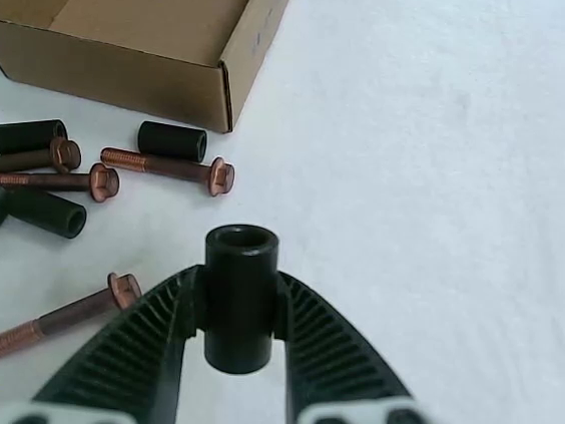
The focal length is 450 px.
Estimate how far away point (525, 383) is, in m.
0.19
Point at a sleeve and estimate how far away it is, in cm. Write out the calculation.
Position in the image: (241, 249)
Opposite edges: (238, 374), (243, 225)
Size in pixels = sqrt((243 - 238)**2 + (374 - 225)**2) = 149 px
Actual size ~ 4.6 cm
Distance from the camera = focal length * actual size / size in pixels = 450 * 4.6 / 149 = 13.9 cm
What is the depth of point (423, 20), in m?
0.29
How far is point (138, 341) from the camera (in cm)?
10.2
